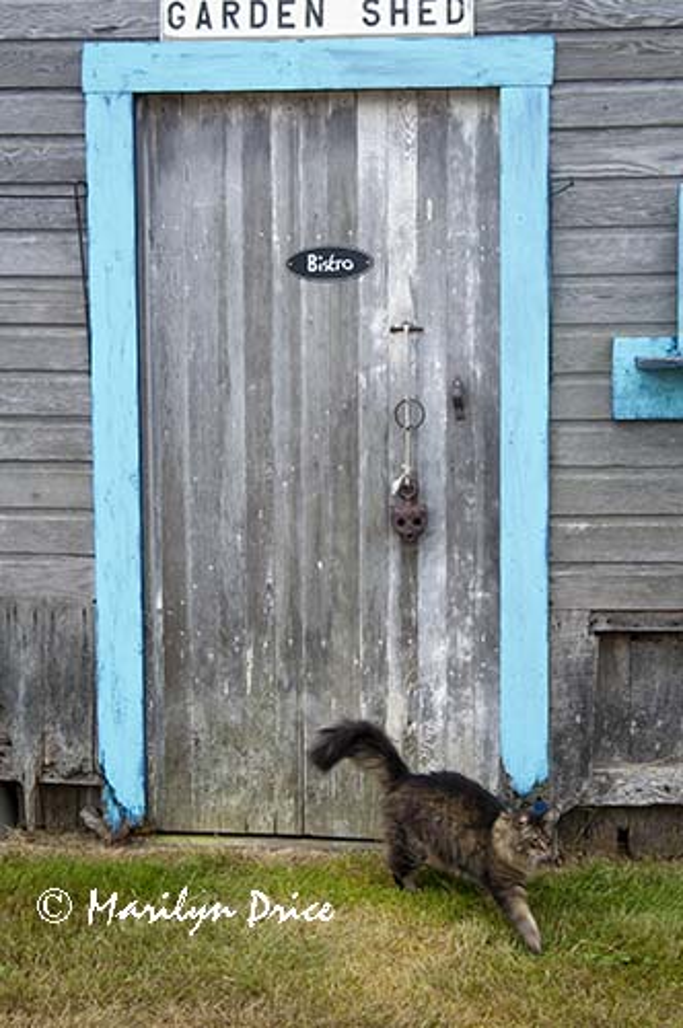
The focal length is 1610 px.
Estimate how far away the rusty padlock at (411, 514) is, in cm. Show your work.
Opposite edges: (409, 475), (409, 544)
Actual size: about 23.9 cm
Size in the image = 544 - 475 = 69 px
Depth = focal length * actual size / size in the image = 1610 * 23.9 / 69 = 557.7 cm
